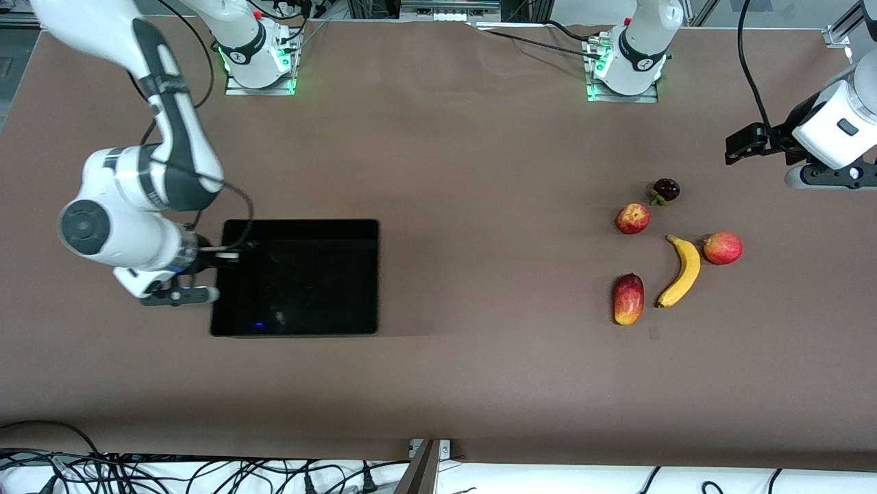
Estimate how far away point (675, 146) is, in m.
1.204
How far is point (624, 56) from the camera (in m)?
1.175
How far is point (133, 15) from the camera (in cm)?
59.2
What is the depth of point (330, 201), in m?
1.154
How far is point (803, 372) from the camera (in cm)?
101.9
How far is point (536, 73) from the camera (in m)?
1.271
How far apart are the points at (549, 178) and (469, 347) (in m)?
0.489
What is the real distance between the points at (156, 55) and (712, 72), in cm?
137.5
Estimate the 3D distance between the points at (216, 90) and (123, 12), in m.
0.730
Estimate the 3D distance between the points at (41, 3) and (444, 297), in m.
0.839
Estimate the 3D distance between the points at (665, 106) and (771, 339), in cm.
65.4
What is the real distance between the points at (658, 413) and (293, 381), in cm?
81.7
